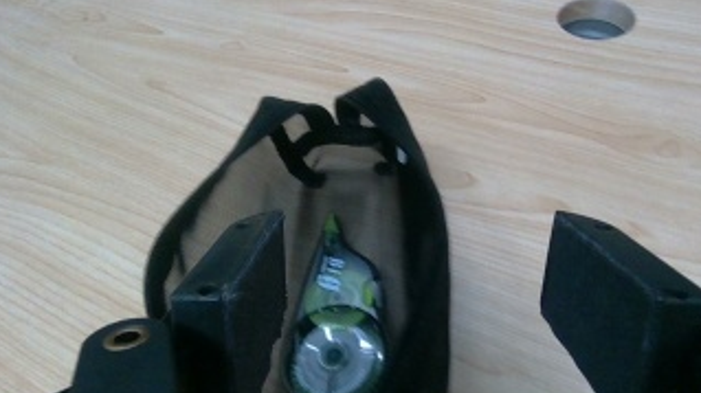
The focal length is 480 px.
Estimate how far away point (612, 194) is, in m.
0.244
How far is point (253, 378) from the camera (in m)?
0.080
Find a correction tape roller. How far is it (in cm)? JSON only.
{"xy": [337, 326], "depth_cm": 20.8}
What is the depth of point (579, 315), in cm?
8.9
